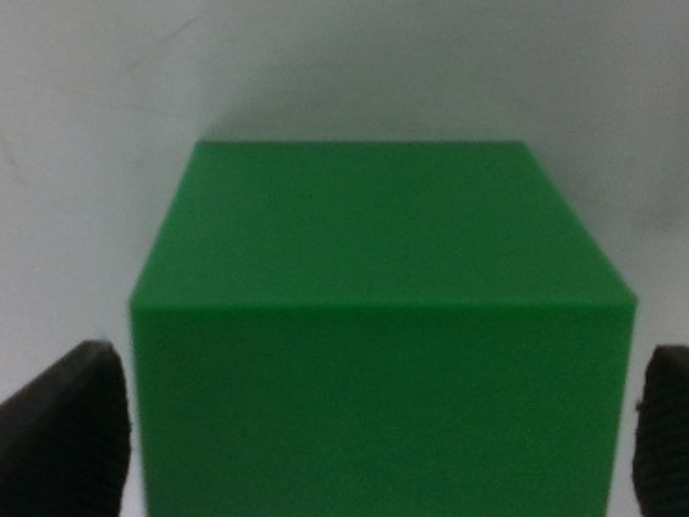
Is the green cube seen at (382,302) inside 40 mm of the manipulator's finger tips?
Yes.

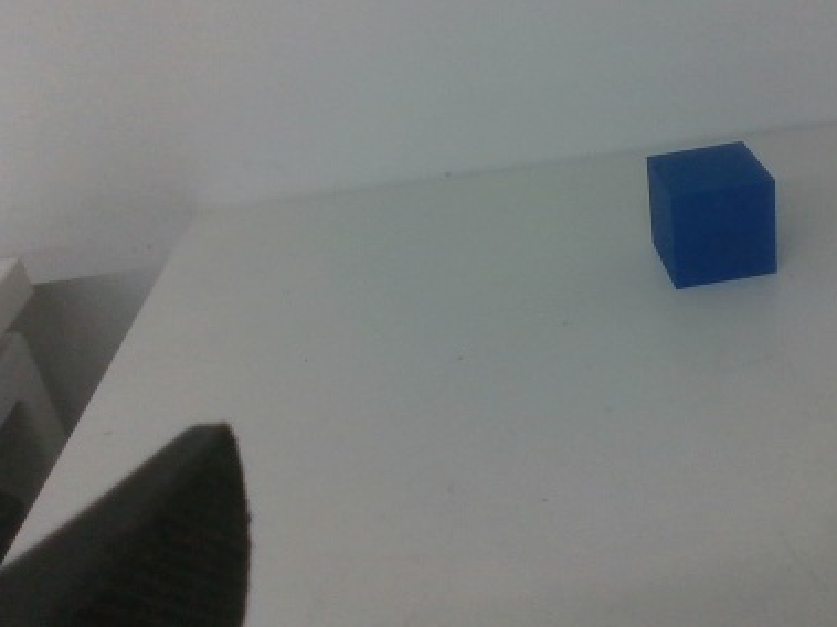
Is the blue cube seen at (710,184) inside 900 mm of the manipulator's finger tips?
Yes.

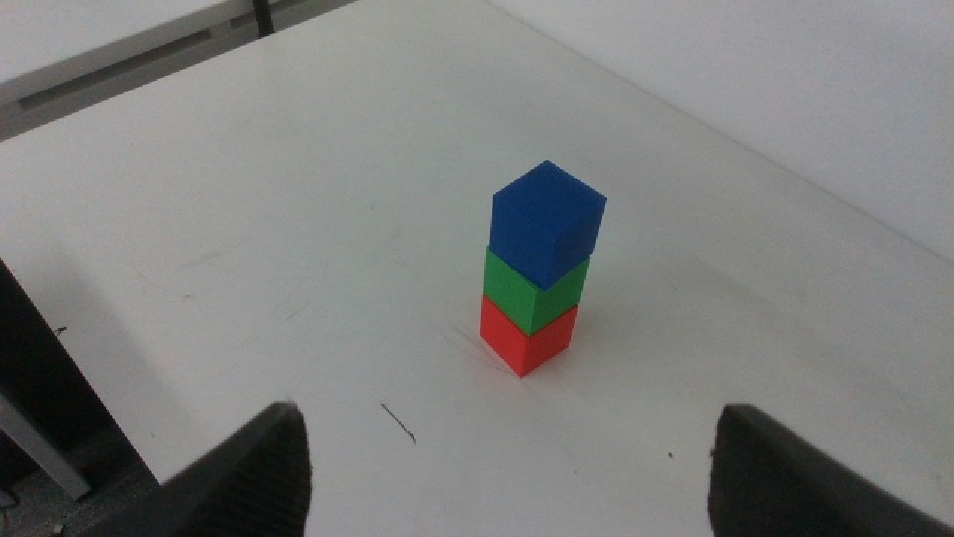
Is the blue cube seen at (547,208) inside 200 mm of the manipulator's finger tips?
No.

